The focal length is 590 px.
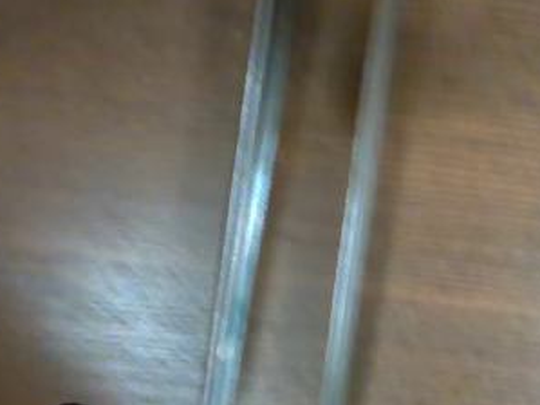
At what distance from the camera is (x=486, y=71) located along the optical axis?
124 millimetres

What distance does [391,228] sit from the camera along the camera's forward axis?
14.2cm

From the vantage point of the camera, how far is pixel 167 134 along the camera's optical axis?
147 mm

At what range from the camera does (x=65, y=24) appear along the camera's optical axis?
14.4 centimetres

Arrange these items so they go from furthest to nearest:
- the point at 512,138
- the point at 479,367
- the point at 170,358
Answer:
the point at 170,358
the point at 479,367
the point at 512,138

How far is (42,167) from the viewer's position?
159 millimetres

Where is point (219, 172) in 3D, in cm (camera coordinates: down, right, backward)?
(-0.7, -1.2, -14.8)

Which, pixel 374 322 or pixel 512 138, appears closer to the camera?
pixel 512 138

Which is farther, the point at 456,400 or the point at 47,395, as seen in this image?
the point at 47,395

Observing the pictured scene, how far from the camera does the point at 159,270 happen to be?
16.1cm

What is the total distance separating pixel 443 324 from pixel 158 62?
95mm

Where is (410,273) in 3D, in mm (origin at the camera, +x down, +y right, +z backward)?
(18, 36, -145)

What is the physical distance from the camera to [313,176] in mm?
142

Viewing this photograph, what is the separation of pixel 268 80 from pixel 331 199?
0.03 m

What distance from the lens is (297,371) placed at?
163 millimetres

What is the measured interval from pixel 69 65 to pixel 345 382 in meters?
0.11

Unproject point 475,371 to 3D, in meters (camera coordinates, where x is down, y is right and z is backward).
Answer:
(0.046, 0.055, -0.150)

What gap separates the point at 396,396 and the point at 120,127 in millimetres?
101

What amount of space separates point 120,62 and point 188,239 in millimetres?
45

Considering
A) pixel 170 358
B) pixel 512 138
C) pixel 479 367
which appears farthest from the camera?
pixel 170 358

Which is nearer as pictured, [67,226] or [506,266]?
[506,266]

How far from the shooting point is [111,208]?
0.16m
